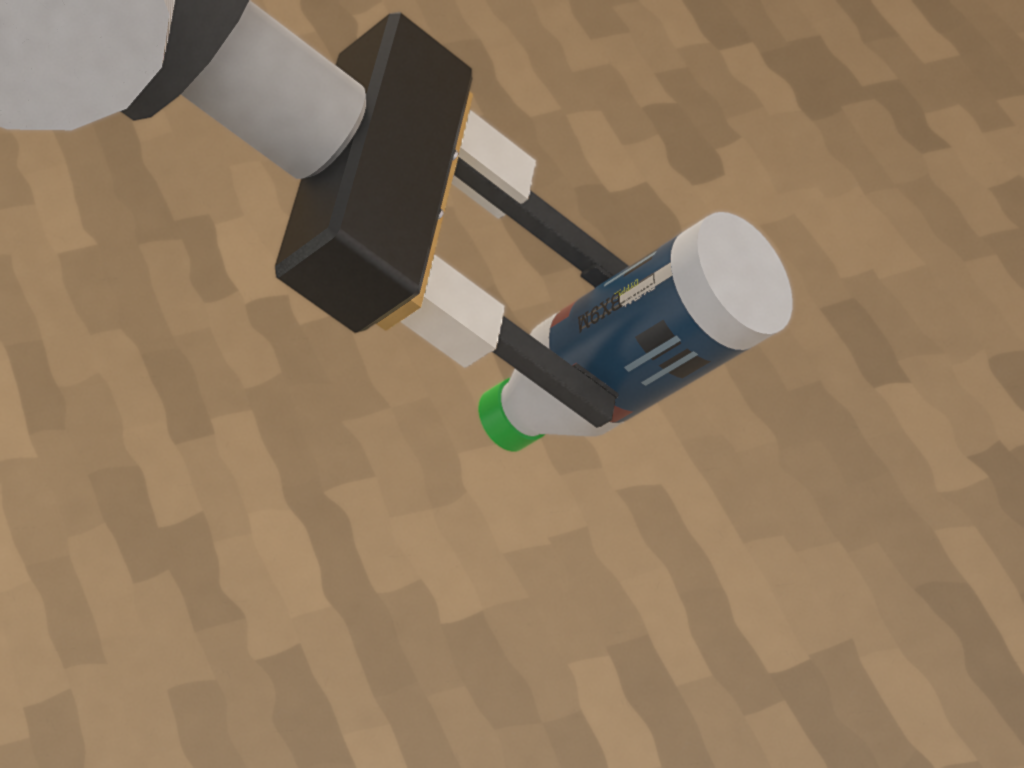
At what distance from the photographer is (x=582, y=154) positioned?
3.00m

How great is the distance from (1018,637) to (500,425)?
1.48 m

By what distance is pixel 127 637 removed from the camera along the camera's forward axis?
245.8cm

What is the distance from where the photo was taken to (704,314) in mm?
993

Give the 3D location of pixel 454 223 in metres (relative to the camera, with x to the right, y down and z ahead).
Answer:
(-0.066, -0.185, 2.909)

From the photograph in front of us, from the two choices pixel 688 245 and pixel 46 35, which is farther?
pixel 688 245

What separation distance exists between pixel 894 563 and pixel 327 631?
571 mm

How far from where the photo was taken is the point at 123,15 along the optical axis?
2.904 ft

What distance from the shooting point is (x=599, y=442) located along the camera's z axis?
2650 mm

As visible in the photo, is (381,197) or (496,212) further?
(496,212)

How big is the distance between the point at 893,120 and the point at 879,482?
61.3 centimetres

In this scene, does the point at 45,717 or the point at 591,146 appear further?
the point at 591,146

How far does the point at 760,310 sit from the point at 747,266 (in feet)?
0.07

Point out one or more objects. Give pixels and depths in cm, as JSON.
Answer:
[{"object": "bottle", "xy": [652, 329], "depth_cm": 100.8}]

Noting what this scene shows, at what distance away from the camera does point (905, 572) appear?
99.02 inches

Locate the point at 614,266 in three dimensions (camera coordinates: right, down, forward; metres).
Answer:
(0.043, -0.050, 1.068)

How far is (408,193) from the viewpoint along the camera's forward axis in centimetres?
97.1

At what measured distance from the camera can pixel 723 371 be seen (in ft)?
8.95
